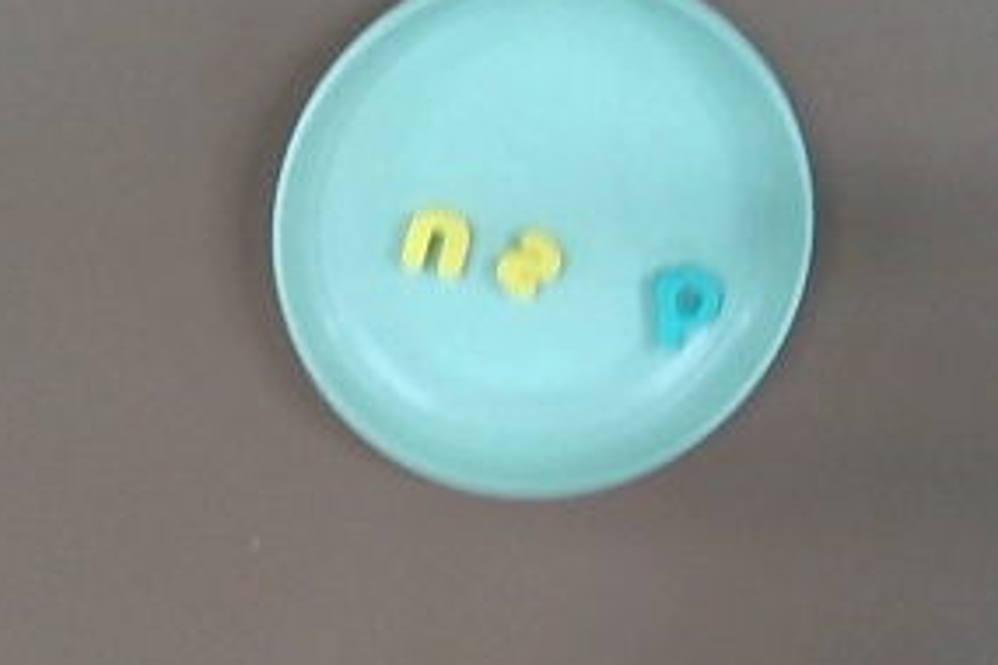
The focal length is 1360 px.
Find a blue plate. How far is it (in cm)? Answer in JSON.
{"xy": [548, 211], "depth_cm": 51.2}
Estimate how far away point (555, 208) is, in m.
0.512
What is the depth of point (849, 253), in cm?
52.7
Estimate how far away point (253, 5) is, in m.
0.484
